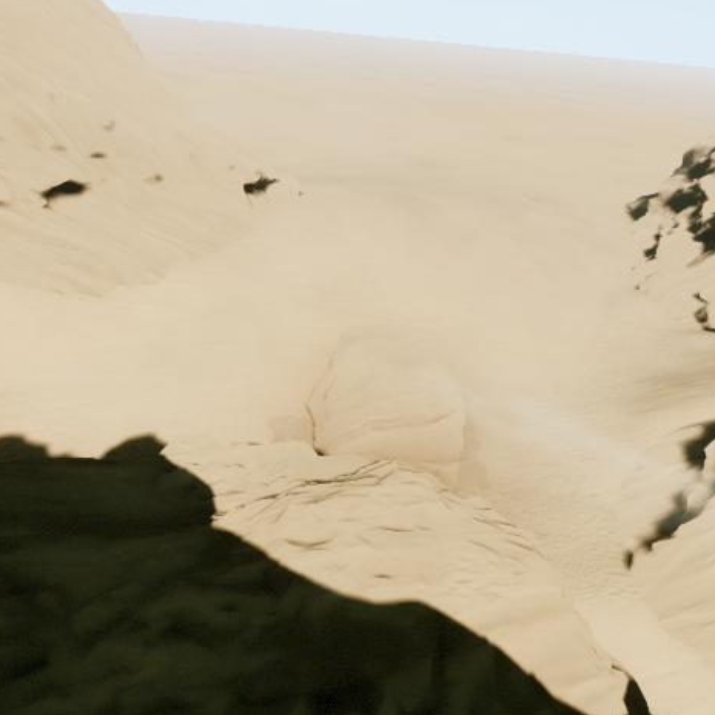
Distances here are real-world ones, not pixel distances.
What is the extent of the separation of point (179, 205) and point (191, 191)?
2.03m

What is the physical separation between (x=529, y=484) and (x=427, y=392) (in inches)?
327

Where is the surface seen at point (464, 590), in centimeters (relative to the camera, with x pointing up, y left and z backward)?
(-555, -256, -1123)

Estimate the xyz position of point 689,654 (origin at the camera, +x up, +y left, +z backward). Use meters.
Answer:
(-12.98, -14.54, -19.91)

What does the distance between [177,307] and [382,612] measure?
2797 cm

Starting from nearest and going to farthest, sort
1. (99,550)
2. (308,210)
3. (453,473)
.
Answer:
(99,550), (453,473), (308,210)

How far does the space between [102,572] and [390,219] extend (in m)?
39.6

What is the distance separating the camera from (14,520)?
45.3ft

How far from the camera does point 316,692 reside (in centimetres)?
985

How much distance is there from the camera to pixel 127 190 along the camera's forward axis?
36.6m

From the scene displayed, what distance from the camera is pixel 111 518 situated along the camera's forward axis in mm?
14737

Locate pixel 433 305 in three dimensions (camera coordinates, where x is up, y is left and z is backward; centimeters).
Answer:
(385, -593, -3766)

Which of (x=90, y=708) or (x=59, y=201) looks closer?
(x=90, y=708)

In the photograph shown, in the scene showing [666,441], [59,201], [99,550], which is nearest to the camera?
[99,550]

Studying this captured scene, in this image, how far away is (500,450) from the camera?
2977 cm

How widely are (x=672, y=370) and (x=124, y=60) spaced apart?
47078 mm

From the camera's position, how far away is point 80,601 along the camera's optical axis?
445 inches

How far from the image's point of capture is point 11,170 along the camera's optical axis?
31237 mm

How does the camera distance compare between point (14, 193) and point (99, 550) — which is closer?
point (99, 550)

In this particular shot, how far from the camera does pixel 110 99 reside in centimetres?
3694

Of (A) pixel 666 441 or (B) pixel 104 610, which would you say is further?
(A) pixel 666 441

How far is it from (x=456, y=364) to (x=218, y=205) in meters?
22.5

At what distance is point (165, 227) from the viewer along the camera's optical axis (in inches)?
1461
